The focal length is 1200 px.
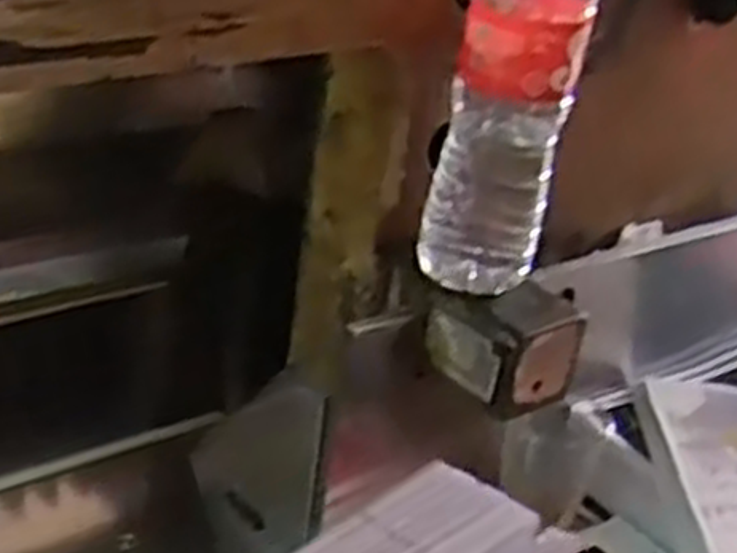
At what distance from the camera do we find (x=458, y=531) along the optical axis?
295mm

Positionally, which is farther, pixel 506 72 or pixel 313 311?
pixel 313 311

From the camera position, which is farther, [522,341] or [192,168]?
[192,168]

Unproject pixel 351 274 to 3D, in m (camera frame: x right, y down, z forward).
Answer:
(-0.010, 0.000, 0.725)

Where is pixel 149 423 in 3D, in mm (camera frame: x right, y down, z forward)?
(-163, 109, 880)

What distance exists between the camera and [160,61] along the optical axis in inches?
21.99

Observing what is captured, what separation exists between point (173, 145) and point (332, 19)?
0.134m

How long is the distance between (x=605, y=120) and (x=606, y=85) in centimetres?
2.1

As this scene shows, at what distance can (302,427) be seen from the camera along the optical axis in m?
0.709

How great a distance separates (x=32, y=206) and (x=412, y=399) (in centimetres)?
25.0

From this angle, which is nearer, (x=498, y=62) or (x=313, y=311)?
(x=498, y=62)

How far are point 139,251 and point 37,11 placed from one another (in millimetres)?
287

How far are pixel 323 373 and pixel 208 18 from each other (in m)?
0.231

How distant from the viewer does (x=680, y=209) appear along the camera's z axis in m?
0.844

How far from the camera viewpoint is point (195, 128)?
68.4 centimetres

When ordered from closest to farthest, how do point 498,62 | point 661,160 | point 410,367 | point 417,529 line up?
point 417,529 → point 498,62 → point 410,367 → point 661,160

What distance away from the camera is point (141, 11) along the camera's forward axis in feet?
1.749

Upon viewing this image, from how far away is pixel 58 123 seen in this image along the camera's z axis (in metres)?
0.622

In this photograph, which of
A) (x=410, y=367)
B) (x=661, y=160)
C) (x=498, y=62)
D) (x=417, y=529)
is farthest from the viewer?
(x=661, y=160)

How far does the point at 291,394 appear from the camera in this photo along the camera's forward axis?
28.43 inches

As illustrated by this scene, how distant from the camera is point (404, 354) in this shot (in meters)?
0.711

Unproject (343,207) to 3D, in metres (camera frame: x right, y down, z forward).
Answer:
(-0.015, -0.040, 0.716)

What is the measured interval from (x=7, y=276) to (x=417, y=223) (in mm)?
261
